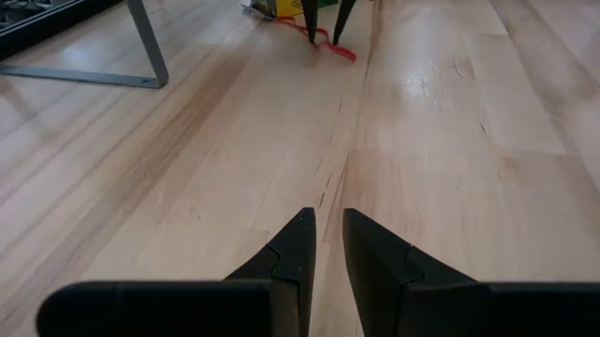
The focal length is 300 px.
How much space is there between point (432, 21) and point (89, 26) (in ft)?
1.42

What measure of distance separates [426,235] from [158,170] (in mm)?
165

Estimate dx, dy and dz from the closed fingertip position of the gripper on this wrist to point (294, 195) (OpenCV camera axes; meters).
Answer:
(-0.015, -0.005, 0.068)

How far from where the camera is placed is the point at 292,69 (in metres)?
0.28

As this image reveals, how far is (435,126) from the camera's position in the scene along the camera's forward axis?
214mm

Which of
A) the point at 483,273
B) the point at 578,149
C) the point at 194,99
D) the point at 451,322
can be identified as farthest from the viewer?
the point at 194,99

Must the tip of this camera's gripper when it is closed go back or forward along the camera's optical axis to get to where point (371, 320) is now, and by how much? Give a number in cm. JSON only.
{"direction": "back", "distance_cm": 3.3}

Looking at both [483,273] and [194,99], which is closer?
[483,273]

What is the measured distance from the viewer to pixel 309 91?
0.25 m

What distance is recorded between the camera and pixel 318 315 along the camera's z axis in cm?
13.2

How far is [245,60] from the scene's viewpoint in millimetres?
301

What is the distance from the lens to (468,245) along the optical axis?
0.494ft

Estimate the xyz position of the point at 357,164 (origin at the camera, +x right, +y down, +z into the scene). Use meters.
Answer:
(0.035, -0.004, 0.192)

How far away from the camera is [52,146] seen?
0.22 m

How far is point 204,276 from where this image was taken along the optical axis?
0.483 ft

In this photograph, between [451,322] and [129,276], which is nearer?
[451,322]

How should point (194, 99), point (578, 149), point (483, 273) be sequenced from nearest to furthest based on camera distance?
1. point (483, 273)
2. point (578, 149)
3. point (194, 99)

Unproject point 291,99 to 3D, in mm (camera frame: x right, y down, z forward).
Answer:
(-9, -58, 246)

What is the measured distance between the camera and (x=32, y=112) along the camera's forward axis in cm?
25.2

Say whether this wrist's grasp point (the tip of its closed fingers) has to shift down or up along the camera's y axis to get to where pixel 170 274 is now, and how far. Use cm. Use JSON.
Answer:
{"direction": "down", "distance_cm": 3.2}

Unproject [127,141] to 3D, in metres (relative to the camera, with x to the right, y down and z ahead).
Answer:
(-0.127, -0.021, 0.218)

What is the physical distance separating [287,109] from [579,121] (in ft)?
0.69

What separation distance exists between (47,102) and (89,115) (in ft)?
0.18

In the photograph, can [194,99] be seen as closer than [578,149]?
No

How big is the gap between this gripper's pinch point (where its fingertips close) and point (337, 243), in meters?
0.05

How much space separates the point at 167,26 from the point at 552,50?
42.4cm

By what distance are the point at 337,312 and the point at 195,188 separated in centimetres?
10.9
